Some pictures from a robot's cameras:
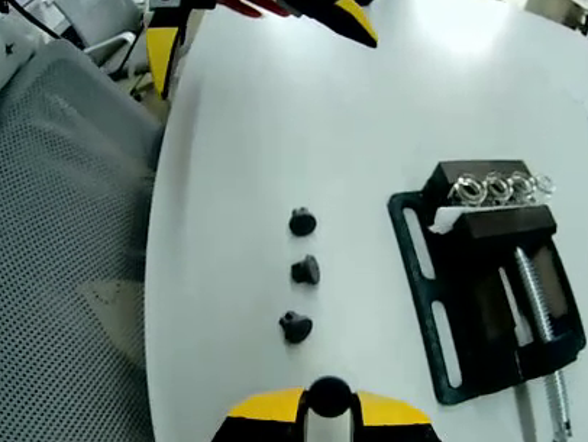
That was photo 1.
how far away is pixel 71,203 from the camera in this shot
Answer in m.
about 0.193 metres
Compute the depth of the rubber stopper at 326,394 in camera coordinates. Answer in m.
about 0.110 metres
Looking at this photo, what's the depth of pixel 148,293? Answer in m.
about 0.199 metres
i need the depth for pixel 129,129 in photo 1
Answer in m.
about 0.260 metres
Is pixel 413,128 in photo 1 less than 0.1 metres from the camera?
no
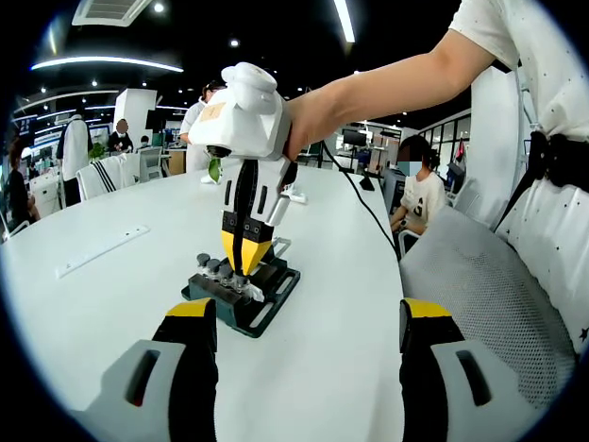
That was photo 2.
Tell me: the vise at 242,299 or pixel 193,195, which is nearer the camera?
the vise at 242,299
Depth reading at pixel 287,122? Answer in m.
about 0.173 metres
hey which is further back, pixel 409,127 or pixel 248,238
pixel 409,127
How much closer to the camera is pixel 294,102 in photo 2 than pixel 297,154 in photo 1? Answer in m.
0.070 metres
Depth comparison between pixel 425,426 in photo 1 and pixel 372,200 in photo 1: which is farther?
pixel 372,200 in photo 1
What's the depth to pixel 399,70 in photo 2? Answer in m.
about 0.151 metres
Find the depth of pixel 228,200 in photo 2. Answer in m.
about 0.208 metres
